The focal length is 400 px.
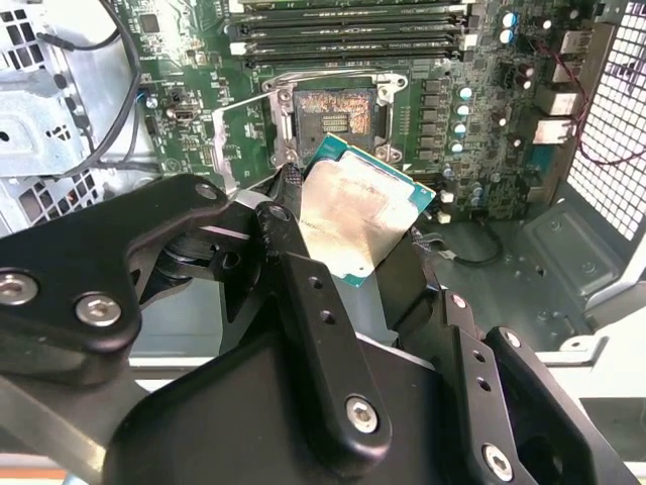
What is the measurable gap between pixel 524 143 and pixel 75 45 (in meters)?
0.335

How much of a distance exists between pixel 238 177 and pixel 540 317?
0.242 m

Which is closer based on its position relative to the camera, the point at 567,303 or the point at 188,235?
the point at 188,235

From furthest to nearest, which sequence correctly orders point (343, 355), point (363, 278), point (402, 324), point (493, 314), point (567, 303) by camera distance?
point (493, 314) > point (567, 303) > point (363, 278) > point (402, 324) > point (343, 355)

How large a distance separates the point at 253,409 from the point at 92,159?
9.56 inches

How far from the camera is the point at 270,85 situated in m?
0.286

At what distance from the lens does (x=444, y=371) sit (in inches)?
3.55

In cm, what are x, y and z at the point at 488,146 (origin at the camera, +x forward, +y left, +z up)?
(30.7, -12.9, 7.3)

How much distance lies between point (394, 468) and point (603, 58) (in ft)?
0.912

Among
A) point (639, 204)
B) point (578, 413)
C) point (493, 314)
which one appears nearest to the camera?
point (578, 413)

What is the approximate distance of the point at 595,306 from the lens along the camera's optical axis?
222 millimetres

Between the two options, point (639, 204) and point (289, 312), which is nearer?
point (289, 312)

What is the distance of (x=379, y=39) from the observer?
0.867 ft

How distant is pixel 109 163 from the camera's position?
335mm

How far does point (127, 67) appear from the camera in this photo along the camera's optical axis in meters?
0.291

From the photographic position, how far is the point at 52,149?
0.749 feet

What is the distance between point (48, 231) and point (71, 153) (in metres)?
0.195

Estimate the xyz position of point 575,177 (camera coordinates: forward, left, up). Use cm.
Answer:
(27.2, -17.4, 4.3)

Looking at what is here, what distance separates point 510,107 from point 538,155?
0.149 feet

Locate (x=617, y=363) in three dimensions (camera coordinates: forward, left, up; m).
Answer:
(0.228, -0.170, -0.071)

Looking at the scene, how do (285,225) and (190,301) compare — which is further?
(190,301)

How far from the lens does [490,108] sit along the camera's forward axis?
0.290 m

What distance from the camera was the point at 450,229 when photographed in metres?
0.342
